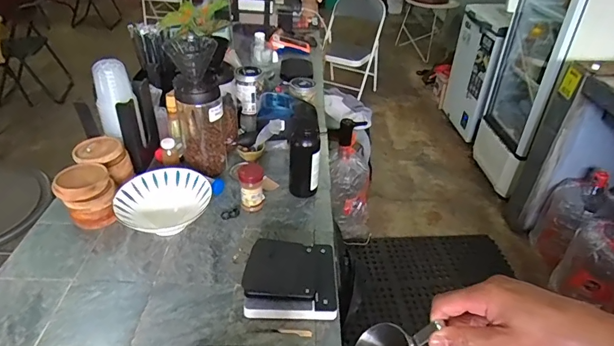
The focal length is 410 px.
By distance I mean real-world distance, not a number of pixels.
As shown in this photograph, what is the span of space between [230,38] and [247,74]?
545 millimetres

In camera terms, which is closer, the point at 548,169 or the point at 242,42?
the point at 242,42

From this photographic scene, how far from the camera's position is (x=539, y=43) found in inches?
96.23

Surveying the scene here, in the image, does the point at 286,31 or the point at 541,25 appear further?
the point at 541,25

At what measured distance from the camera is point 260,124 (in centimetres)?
109.0

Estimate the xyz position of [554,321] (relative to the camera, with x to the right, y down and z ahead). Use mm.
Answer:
(199, 119, 327)

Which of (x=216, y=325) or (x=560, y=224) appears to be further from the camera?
(x=560, y=224)

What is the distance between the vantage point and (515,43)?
252.2cm

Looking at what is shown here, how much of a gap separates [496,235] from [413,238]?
1.450 feet

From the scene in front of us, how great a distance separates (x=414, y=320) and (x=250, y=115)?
45.50 inches

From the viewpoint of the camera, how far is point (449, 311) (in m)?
0.380

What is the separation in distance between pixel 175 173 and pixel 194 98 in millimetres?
172

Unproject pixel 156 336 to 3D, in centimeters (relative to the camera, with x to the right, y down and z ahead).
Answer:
(-24.6, 26.8, 66.7)

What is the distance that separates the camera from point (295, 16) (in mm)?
1950

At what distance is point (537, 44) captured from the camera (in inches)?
96.59

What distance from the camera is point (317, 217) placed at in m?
0.915

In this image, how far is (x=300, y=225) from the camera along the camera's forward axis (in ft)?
2.938

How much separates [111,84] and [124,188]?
23.9 cm

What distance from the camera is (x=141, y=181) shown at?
34.83 inches

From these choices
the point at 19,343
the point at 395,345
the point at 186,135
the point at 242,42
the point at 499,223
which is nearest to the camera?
the point at 395,345

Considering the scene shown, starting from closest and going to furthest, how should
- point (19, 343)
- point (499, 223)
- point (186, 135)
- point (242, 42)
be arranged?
1. point (19, 343)
2. point (186, 135)
3. point (242, 42)
4. point (499, 223)

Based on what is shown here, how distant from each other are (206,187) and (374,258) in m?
1.278

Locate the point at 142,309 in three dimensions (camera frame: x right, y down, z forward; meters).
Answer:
(-0.285, 0.236, 0.706)
